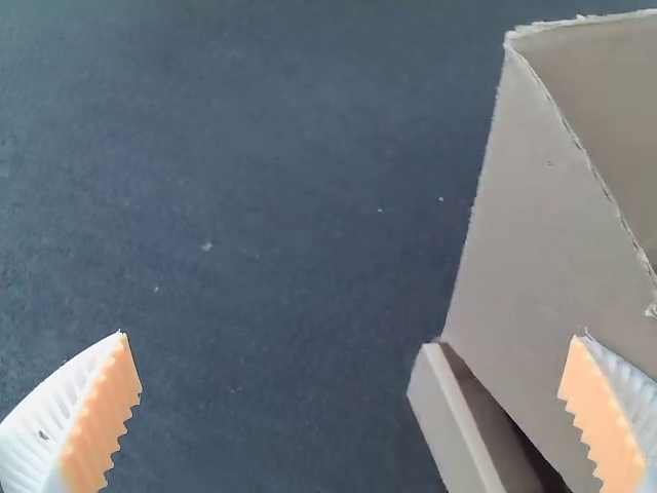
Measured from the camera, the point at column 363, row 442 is 260 mm away.
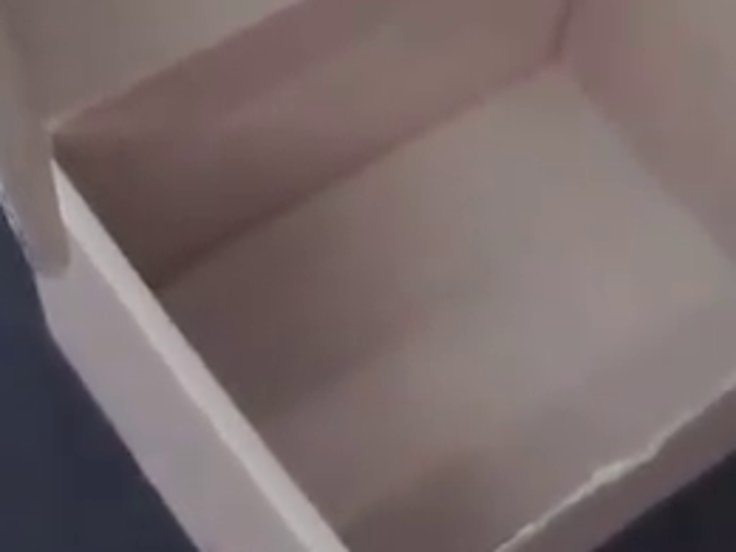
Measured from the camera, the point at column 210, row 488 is 321 mm away.
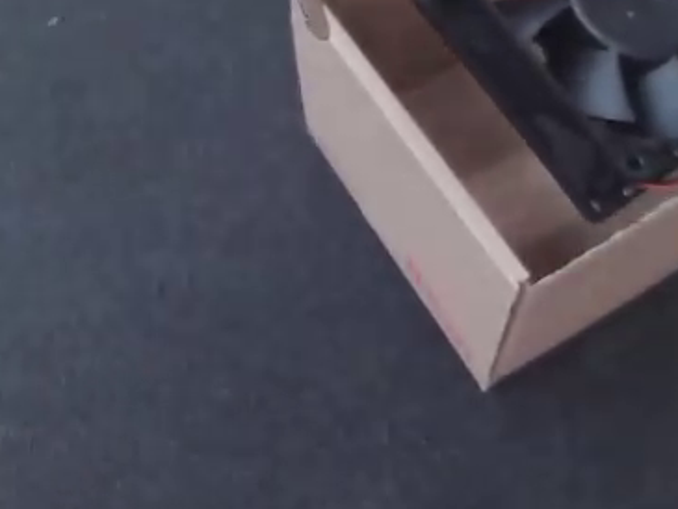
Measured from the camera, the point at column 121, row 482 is 340 mm away.
